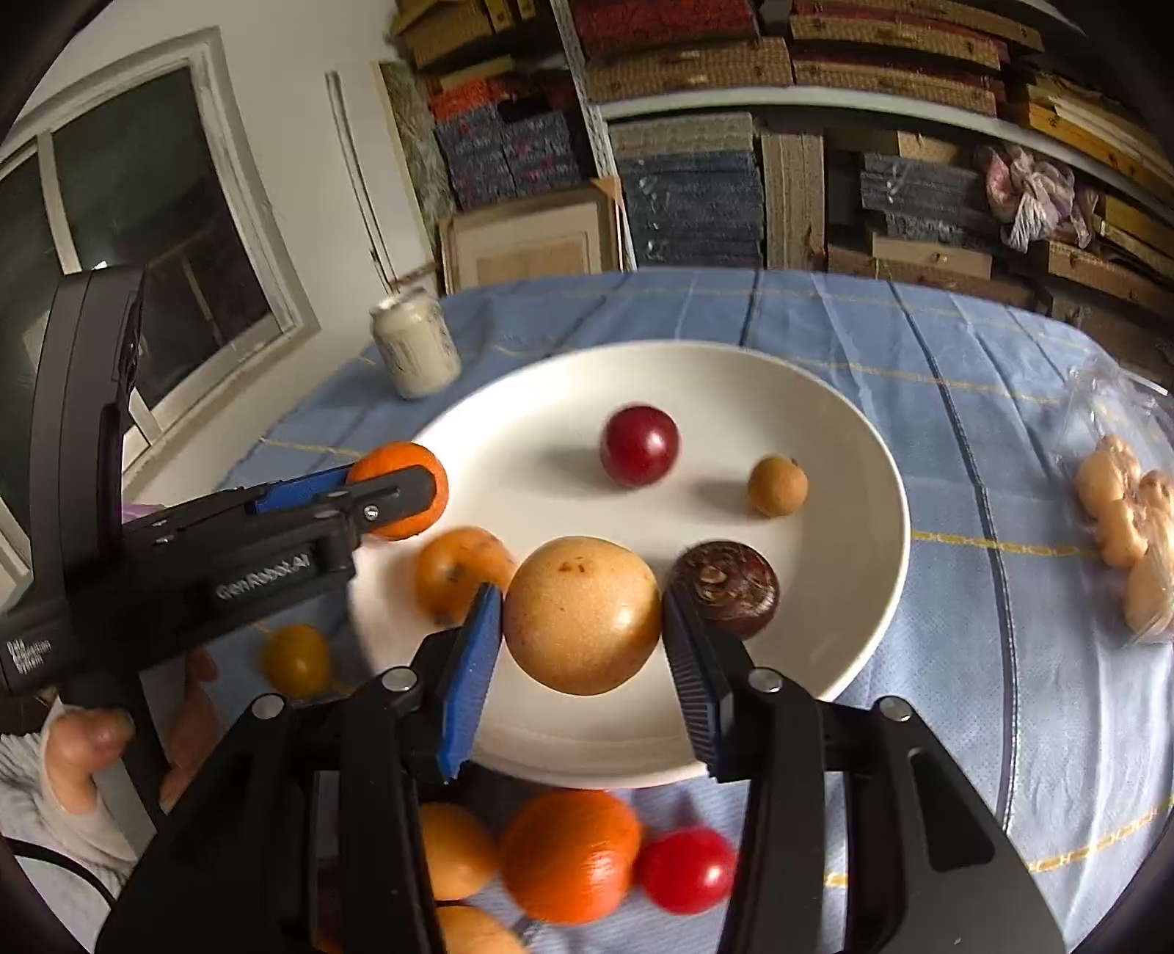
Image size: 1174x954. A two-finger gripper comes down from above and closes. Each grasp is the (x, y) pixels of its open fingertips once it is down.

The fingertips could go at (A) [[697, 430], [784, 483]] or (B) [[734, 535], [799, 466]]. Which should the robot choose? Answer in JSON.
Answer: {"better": "B", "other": "finger_hits_object"}

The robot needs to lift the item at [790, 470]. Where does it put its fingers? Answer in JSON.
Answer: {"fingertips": [[736, 546], [803, 461]]}

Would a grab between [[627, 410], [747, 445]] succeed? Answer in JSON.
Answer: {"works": false, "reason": "misses"}

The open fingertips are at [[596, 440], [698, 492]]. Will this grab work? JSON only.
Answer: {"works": true}

